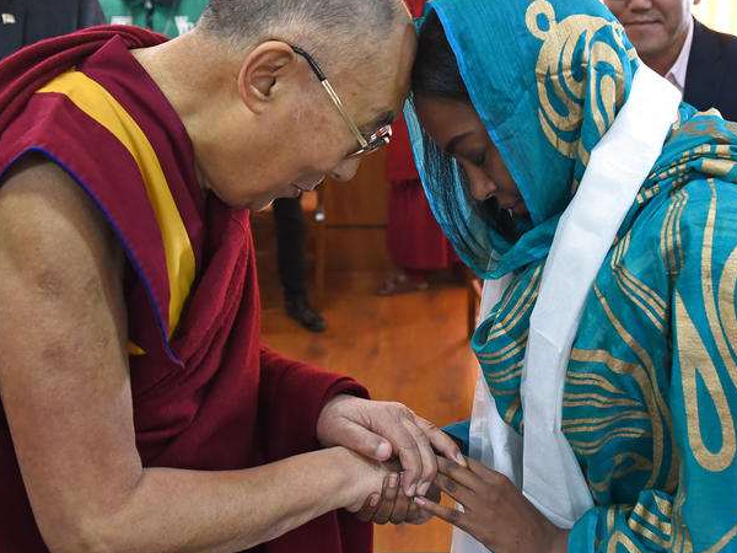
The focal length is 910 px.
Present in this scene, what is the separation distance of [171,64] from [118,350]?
0.35 m

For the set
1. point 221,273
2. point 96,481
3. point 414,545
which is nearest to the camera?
point 96,481

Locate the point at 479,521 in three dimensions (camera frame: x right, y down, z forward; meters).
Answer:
(0.15, 0.32, 1.22)

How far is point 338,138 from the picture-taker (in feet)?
3.45

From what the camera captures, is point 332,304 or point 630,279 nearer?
point 630,279

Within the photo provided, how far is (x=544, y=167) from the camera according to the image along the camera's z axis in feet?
3.85

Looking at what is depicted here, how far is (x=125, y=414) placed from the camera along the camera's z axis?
91 cm

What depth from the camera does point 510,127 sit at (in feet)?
3.72

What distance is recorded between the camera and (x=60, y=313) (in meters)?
0.84

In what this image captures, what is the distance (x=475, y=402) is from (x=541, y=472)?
0.26 metres

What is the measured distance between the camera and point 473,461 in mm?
1287

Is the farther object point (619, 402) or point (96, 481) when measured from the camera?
point (619, 402)

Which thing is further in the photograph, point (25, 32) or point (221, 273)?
point (25, 32)

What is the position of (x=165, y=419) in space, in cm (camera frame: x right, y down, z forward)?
(-23, 16, 103)

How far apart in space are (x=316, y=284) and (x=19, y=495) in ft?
13.9

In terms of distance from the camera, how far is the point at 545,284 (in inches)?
44.0

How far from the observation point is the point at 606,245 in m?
1.08

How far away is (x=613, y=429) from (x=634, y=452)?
0.05 metres

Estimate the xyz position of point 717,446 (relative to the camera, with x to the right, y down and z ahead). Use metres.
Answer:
(0.37, 0.18, 0.95)

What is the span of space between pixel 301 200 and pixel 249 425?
355 centimetres

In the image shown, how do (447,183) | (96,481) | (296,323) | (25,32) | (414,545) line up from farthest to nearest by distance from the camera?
(296,323) → (414,545) → (25,32) → (447,183) → (96,481)

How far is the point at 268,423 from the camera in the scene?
4.34 ft

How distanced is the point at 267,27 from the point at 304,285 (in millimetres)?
3726
